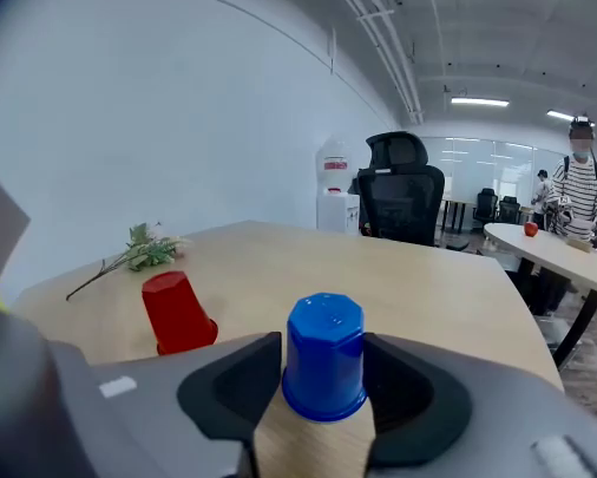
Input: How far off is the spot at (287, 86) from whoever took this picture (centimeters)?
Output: It's roughly 109.3 cm from the lens.
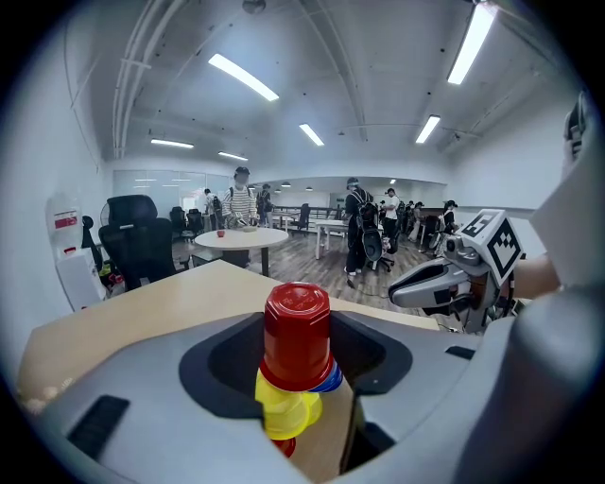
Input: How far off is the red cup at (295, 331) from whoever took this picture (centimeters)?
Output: It's roughly 9.9 cm from the lens.
